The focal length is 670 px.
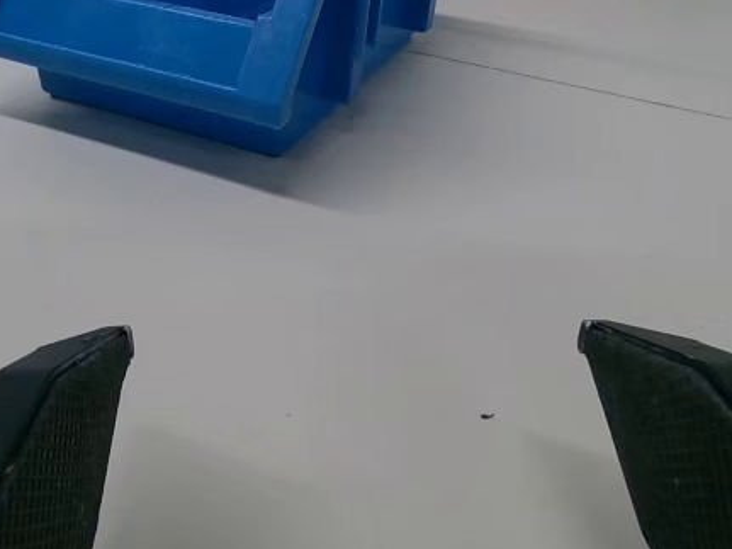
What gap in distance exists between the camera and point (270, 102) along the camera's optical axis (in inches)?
7.09

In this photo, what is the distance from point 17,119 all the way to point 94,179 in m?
0.049

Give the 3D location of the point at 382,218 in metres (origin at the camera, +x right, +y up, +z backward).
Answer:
(0.005, 0.016, -0.200)

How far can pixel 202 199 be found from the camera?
0.650ft

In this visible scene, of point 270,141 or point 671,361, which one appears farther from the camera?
point 270,141

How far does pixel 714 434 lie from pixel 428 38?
278mm

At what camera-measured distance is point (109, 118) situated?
228 mm

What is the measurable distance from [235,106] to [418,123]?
0.087 m

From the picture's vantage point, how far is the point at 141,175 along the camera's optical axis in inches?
8.03

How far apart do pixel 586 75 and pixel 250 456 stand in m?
0.245

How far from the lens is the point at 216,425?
5.03 inches

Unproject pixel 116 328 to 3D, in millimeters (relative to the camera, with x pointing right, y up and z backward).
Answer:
(-37, -8, -96)

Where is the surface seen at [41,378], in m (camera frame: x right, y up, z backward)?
(-0.036, -0.012, -0.072)

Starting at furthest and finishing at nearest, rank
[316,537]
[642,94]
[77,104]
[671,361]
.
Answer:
[642,94], [77,104], [316,537], [671,361]

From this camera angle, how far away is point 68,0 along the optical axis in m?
0.192

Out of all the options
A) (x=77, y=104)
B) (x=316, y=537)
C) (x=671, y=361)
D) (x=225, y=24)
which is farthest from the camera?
(x=77, y=104)

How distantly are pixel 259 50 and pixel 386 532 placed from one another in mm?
129

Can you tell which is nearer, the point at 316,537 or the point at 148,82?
the point at 316,537

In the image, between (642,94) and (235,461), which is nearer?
(235,461)

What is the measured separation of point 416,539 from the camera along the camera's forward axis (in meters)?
0.118

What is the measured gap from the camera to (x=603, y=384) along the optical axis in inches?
3.98

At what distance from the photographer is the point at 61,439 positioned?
0.071m
